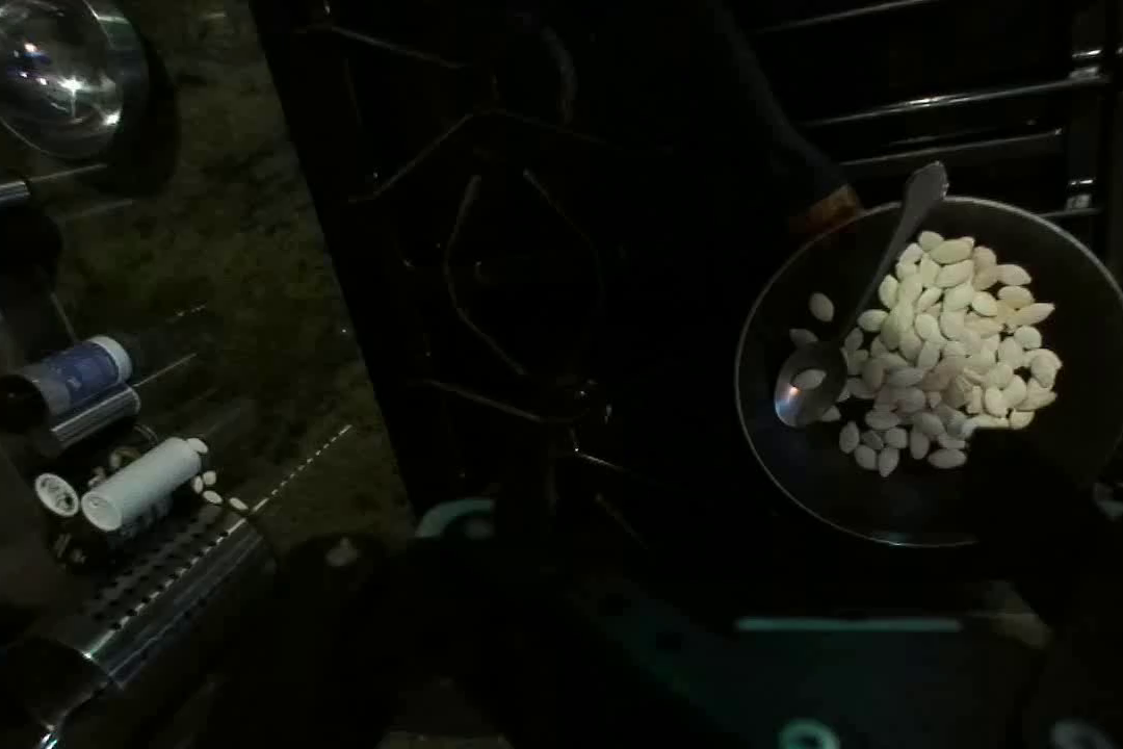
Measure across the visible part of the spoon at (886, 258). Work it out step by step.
Real size ≈ 16.8 cm
Edge pixels: (784, 422), (943, 168)
Size in pixels = √((943 - 784)² + (422 - 168)²) = 300 px
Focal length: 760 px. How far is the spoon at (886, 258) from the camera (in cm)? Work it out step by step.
Depth = focal length · real size / size in pixels = 760 · 16.8 / 300 = 42.6 cm
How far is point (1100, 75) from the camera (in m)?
0.388
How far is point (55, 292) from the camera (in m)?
0.639
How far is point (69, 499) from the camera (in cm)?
65.7
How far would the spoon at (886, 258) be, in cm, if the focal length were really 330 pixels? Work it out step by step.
Depth = focal length · real size / size in pixels = 330 · 16.8 / 300 = 18.5 cm
